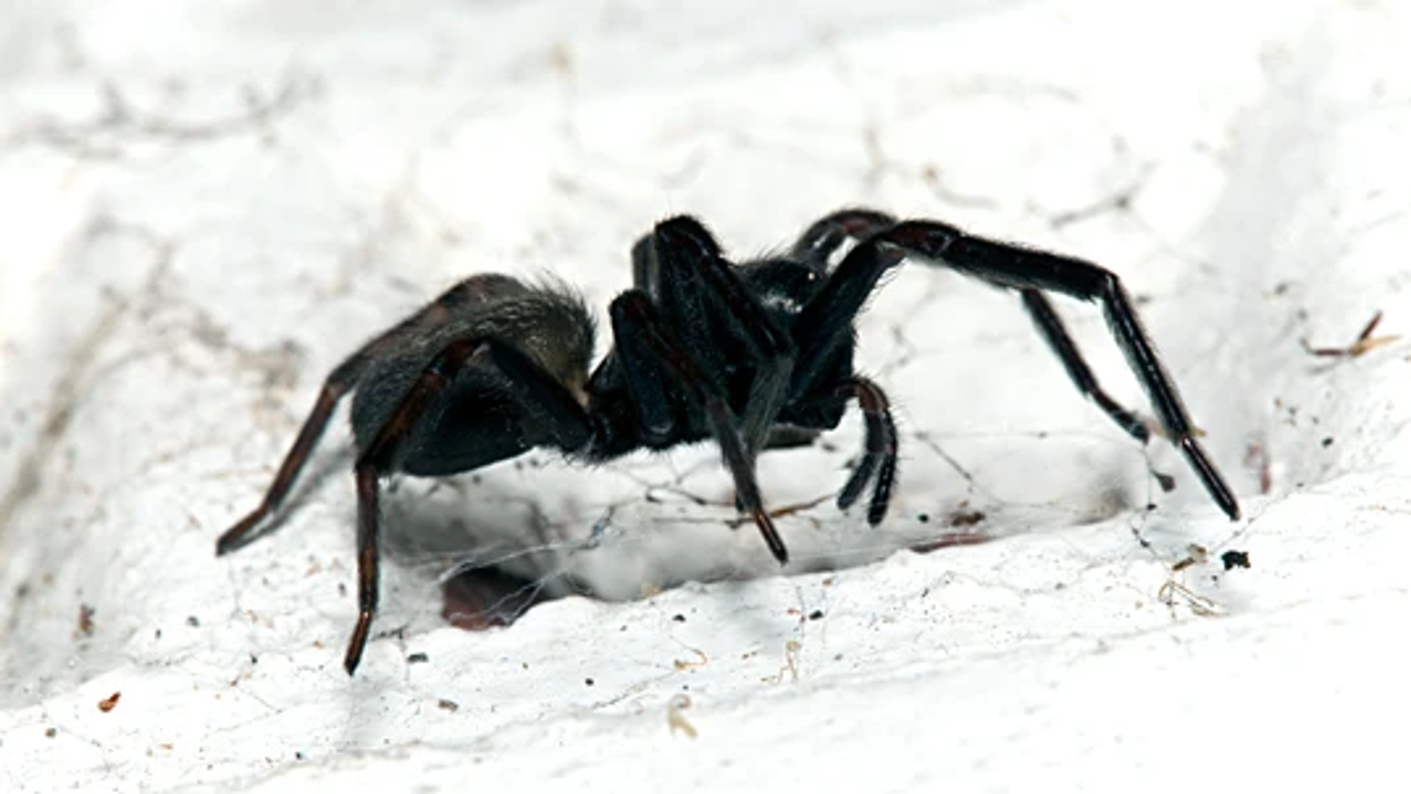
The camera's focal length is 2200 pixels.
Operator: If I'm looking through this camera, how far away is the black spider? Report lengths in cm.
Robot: It's about 6.5 centimeters away.
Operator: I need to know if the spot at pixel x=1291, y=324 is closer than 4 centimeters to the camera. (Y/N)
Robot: N
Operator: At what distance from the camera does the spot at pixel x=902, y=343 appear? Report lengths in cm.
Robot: Roughly 8.2 centimeters.
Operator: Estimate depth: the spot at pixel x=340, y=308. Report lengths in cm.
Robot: That's 8.5 centimeters.
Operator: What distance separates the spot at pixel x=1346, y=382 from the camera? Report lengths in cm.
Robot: It's 6.8 centimeters away.
